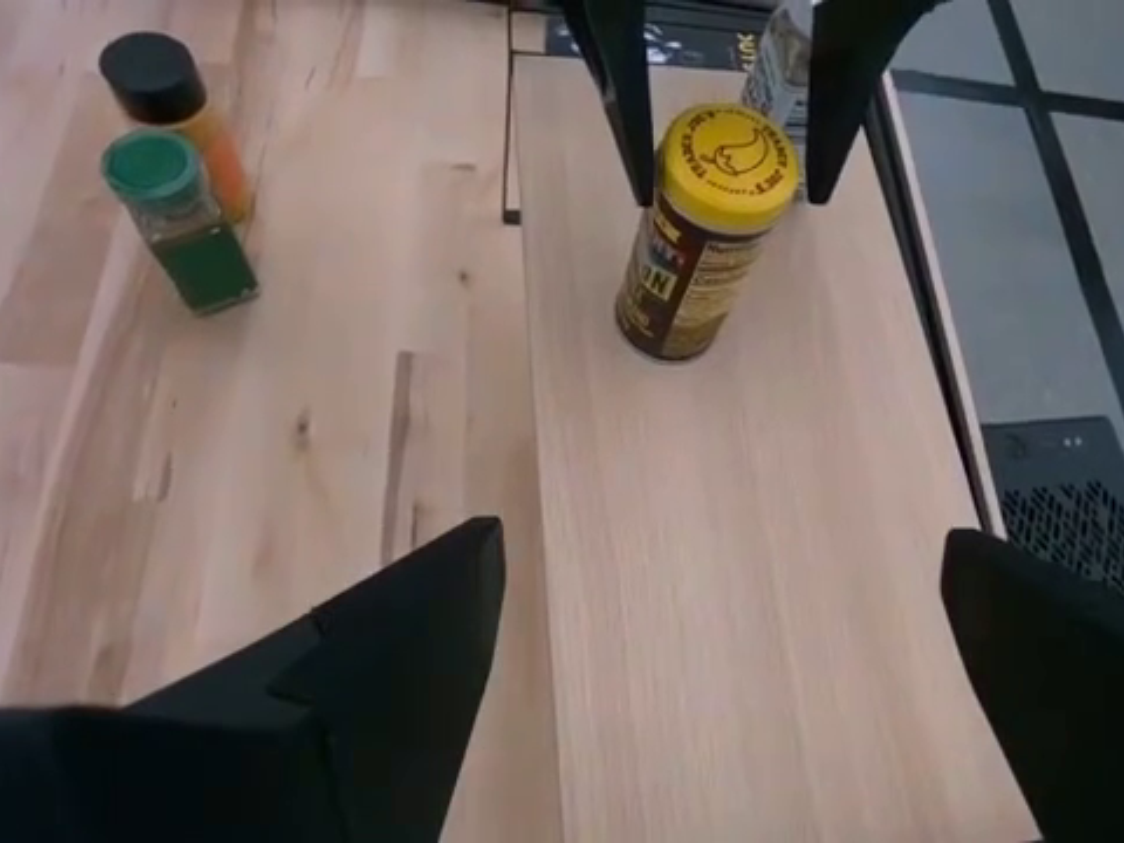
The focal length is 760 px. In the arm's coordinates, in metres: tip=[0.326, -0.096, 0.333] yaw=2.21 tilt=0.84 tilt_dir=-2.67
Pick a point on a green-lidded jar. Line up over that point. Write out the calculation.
Green-lidded jar: at (151, 162)
Going straight down, the gripper lands at: (589, 711)
Offset right in the image ≈ -0.232 m
Offset up in the image ≈ 0.258 m
Image right, in the arm's axes = (cos(yaw), sin(yaw)) = (cos(2.21), sin(2.21)) = (-0.597, 0.803)
Image up, in the arm's axes = (-sin(yaw), cos(yaw)) = (-0.803, -0.597)
Move = offset right × image right + offset up × image up = -0.232 × (-0.597, 0.803) + 0.258 × (-0.803, -0.597) = (-0.069, -0.340) m
New position = tip + move = (0.326, -0.096) + (-0.069, -0.340) = (0.257, -0.436) m
Length of the move = √((-0.069)² + (-0.340)²) = 0.347 m
Already lined up (within 0.02 m)? 0.347 ≥ 0.02, so no
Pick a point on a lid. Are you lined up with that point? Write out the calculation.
Lid: at (729, 155)
Going straight down, the gripper lands at: (589, 711)
Offset right in the image ≈ 0.028 m
Offset up in the image ≈ 0.165 m
Image right, in the arm's axes = (cos(yaw), sin(yaw)) = (cos(2.21), sin(2.21)) = (-0.597, 0.803)
Image up, in the arm's axes = (-sin(yaw), cos(yaw)) = (-0.803, -0.597)
Move = offset right × image right + offset up × image up = 0.028 × (-0.597, 0.803) + 0.165 × (-0.803, -0.597) = (-0.149, -0.076) m
New position = tip + move = (0.326, -0.096) + (-0.149, -0.076) = (0.177, -0.172) m
Length of the move = √((-0.149)² + (-0.076)²) = 0.167 m
Lined up (within 0.02 m)? 0.167 ≥ 0.02, so no
